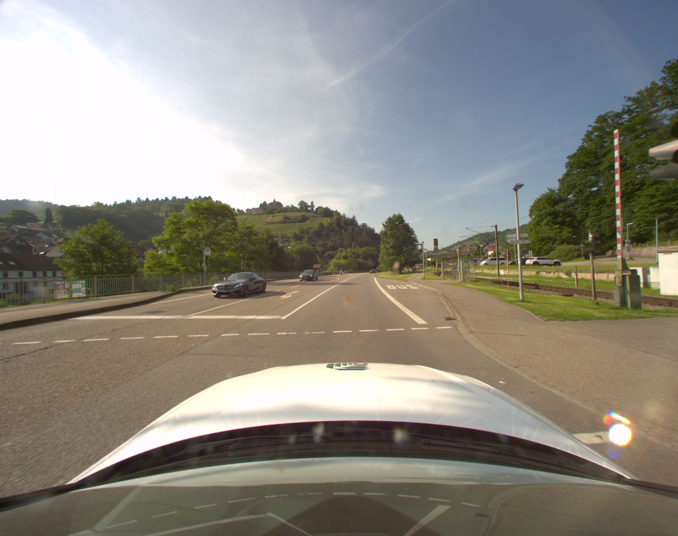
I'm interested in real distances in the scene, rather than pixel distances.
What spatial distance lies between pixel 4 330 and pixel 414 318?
11.5 meters

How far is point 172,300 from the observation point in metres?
13.5

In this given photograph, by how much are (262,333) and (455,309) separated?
630cm

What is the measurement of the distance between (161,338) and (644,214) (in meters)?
64.3

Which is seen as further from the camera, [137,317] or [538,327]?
[137,317]

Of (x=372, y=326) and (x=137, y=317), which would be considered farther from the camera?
(x=137, y=317)

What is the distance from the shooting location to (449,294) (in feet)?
43.8

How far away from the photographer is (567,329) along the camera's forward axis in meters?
6.12

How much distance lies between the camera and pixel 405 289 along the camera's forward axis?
1895cm

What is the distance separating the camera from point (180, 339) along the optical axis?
5643 mm

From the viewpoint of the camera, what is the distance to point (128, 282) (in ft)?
63.0

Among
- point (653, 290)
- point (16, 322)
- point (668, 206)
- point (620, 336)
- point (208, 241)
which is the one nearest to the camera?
point (620, 336)

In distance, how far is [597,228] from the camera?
5890 cm

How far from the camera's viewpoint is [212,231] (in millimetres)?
27835

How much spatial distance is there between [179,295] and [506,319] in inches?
705

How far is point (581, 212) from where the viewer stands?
61.3 metres

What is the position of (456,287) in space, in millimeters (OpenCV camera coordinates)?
(7879, 1451, 17807)

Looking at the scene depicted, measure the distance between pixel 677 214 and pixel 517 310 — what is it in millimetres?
53783

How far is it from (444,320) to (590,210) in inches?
3069

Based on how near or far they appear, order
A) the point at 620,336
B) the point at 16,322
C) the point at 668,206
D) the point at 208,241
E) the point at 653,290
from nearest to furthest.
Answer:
1. the point at 620,336
2. the point at 16,322
3. the point at 653,290
4. the point at 208,241
5. the point at 668,206

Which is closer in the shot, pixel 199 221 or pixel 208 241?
pixel 208 241

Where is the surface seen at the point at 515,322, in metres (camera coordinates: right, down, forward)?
(4.64, 1.50, 6.87)

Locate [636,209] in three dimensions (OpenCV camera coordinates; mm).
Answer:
(48447, -9315, 41957)
